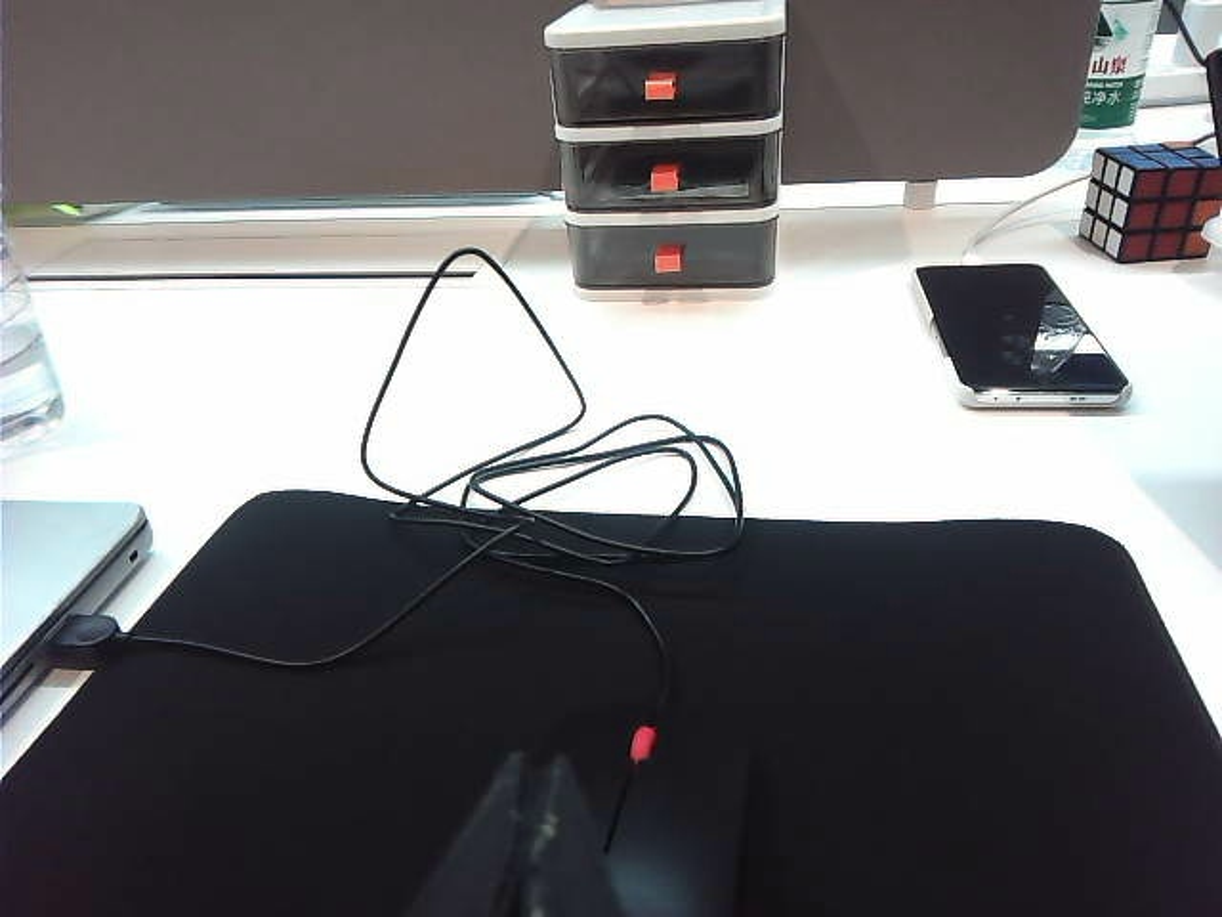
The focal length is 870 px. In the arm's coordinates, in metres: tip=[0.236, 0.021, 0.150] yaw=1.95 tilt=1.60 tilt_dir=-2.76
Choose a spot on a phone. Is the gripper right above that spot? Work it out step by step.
Phone: pixel (1016, 337)
Spot straight below the gripper: below the image
Gap right in the image: about 0.197 m
Gap up in the image: about 0.355 m
Image right, in the arm's axes = (cos(yaw), sin(yaw)) = (cos(1.95), sin(1.95)) = (-0.370, 0.929)
Image up, in the arm's axes = (-sin(yaw), cos(yaw)) = (-0.929, -0.370)
Move = gap right * image right + gap up * image up = 0.197 * (-0.370, 0.929) + 0.355 * (-0.929, -0.370) = (-0.403, 0.052) m
Goal = tip + move = (0.236, 0.021) + (-0.403, 0.052) = (-0.167, 0.073) m
Length of the move = sqrt((-0.403)^2 + 0.052^2) = 0.406 m
Lined up (within 0.02 m)? 0.406 >= 0.02, so no
